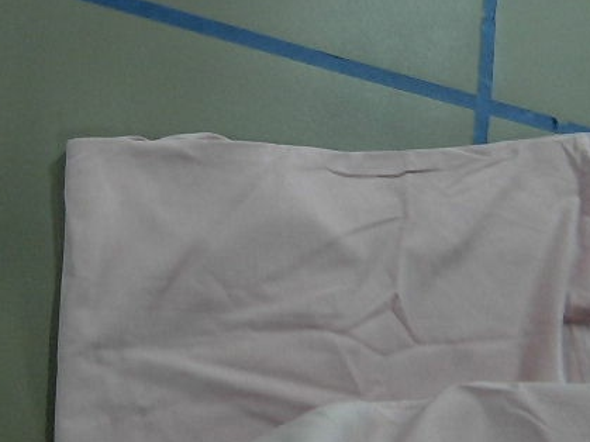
Query: please estimate depth for point (x=463, y=140)
Result: 38.5 cm from the camera.
Query: How far off is point (x=325, y=152) from whoever took this picture?
Result: Roughly 35.7 cm.
Query: Along the viewing direction, how far away is point (x=233, y=206)?
Result: Around 33.5 cm.
Query: Pick the nearer of point (x=516, y=196) and point (x=97, y=435).
Result: It looks like point (x=97, y=435) is nearer.
Query: What distance is point (x=573, y=432) from the camera at?
Result: Close to 32.9 cm.
Query: what is distance of point (x=256, y=99) to the camera
Result: Maybe 35.2 cm.
Query: From point (x=516, y=196), how far is point (x=573, y=432)?
Result: 13.1 cm or so.
